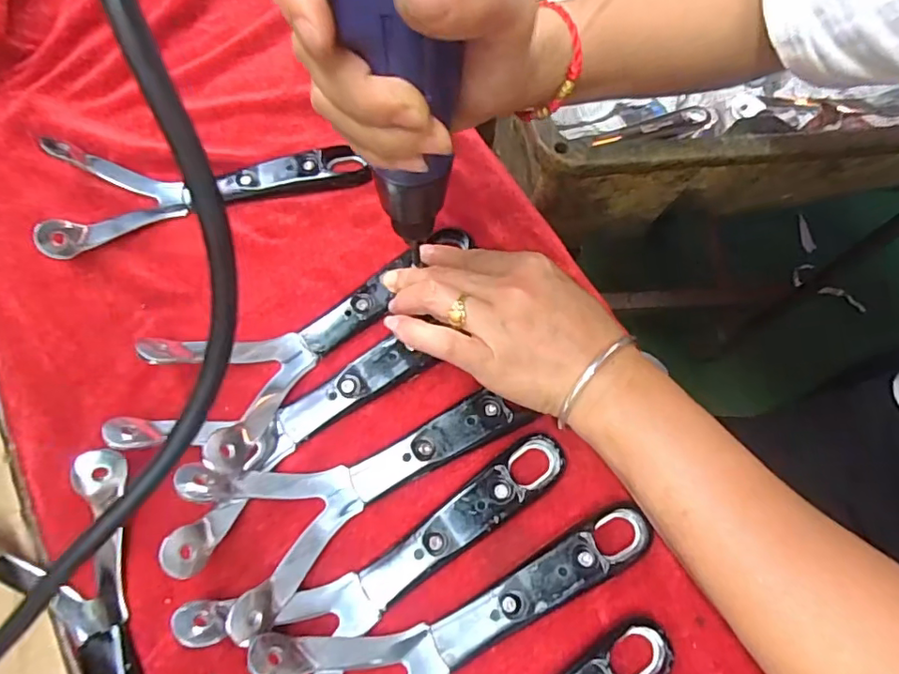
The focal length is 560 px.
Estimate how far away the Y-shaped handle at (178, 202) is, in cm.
36.2
